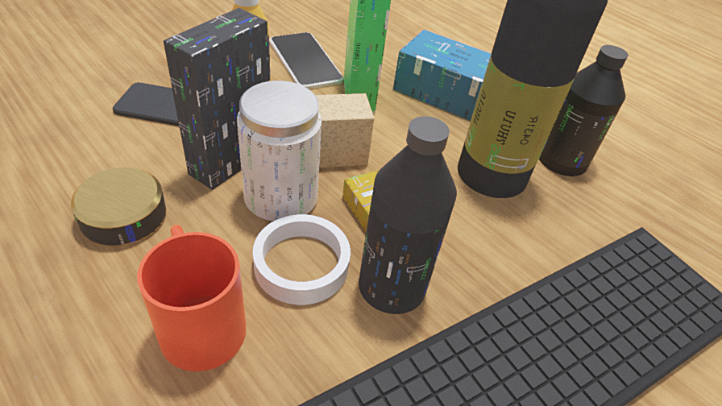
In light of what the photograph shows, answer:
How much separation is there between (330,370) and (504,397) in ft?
0.481

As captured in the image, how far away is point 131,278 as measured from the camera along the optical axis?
500mm

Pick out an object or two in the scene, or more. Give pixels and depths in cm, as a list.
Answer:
- mug (190, 283): 46.9 cm
- box (215, 89): 51.5 cm
- bottle (587, 113): 60.3 cm

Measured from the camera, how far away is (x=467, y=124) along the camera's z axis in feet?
2.377

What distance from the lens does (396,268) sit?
1.480 feet

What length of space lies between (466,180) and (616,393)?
0.281m

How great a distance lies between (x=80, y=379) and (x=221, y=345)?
118 mm

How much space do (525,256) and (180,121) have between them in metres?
0.392

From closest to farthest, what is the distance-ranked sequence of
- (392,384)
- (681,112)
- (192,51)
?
(392,384), (192,51), (681,112)

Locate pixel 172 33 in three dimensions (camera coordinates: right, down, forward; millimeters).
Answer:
(-293, -263, 817)

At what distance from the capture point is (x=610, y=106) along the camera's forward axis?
1.944ft

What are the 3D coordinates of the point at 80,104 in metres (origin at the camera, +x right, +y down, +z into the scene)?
(-0.358, -0.126, 0.675)

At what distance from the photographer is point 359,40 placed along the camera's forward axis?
64.0 cm

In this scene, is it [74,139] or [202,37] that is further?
[74,139]

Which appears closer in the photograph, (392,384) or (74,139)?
(392,384)

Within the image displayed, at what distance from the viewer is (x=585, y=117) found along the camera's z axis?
0.606m

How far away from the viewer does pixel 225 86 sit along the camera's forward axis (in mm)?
525

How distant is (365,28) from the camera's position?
2.064 feet
